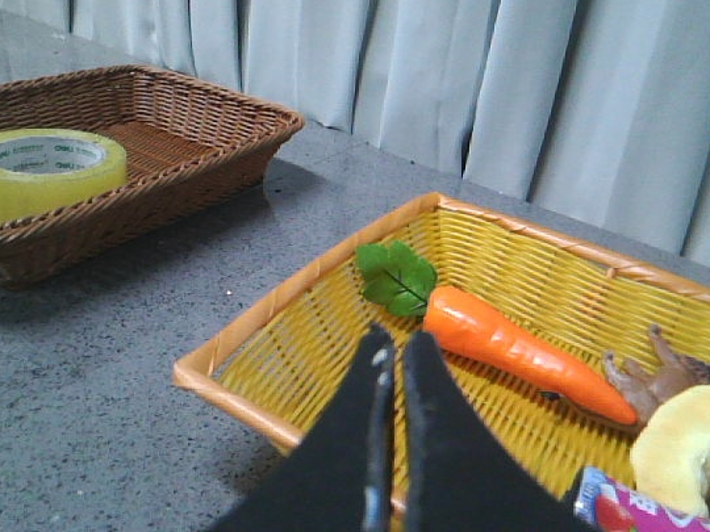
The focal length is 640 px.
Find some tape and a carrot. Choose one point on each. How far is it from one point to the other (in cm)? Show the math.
Tape: pixel (3, 184), depth: about 43.2 cm
Carrot: pixel (468, 327), depth: about 40.7 cm
Gap across the image: about 32.0 cm
Depth gap = 43.2 - 40.7 = 2.5 cm
Straight-line distance = sqrt(gap across the image^2 + depth gap^2) = sqrt(32.0^2 + 2.5^2) = 32.1 cm
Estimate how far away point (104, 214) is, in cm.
43.3
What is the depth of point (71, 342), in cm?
39.5
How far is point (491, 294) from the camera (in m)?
0.488
